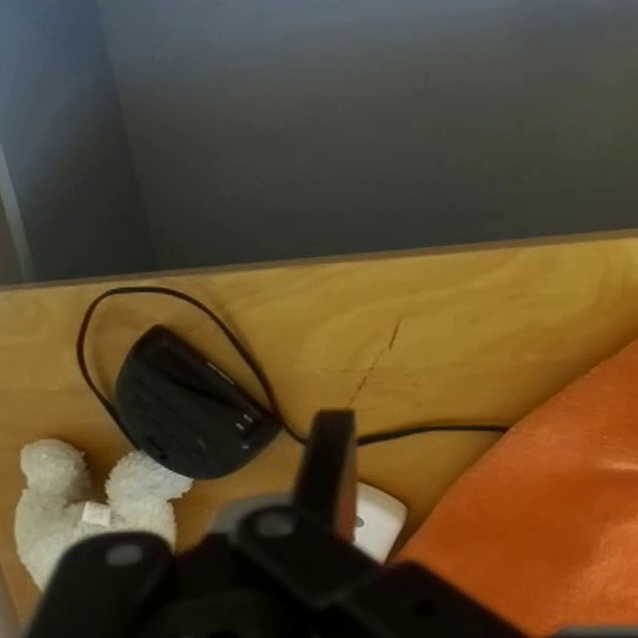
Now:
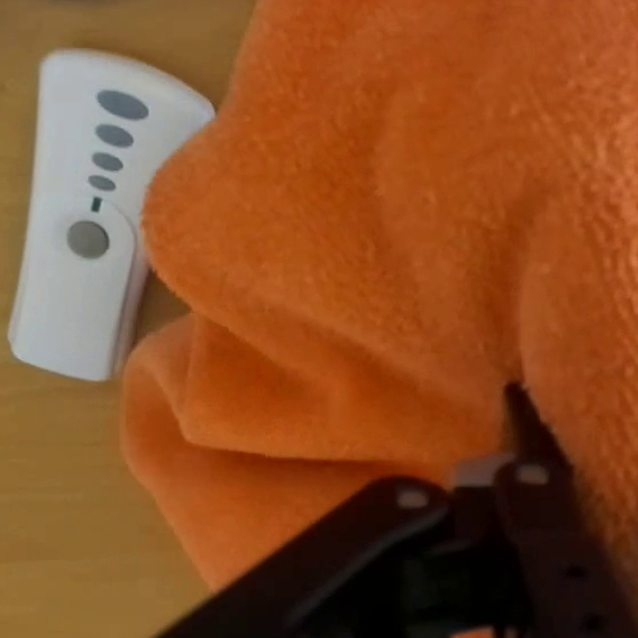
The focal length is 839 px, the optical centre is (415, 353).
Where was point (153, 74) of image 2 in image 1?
[362, 495]
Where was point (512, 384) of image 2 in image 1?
moved
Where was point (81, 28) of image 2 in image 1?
hidden
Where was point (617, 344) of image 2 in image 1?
out of view
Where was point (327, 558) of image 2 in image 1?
on the gripper
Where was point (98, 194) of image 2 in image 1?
hidden
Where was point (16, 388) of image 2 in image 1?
out of view
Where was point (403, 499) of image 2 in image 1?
on the gripper
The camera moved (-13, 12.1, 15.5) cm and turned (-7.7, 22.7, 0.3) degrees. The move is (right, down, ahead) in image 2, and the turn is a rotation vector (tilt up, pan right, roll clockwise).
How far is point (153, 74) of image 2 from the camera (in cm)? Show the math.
In image 1: (362, 495)
Lens distortion: small
With the camera's turn undone = (362, 495) rotated by (7.7, -22.7, -0.3) degrees = (4, 390)
Parallax in y = 390 - 74 = 316 px
Pixels from centre = 390 - 353 = 37 px
Depth = (focal length * move down - pixels from centre * move ahead) / parallax = (839 * 12.1 - 37 * 15.5) / 316 = (10151.9 - 573.5) / 316 = 9578.4 / 316 = 30.3 cm
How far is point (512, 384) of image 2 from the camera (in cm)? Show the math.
In image 1: it moved, so can't triangulate
Depth: about 14.9 cm
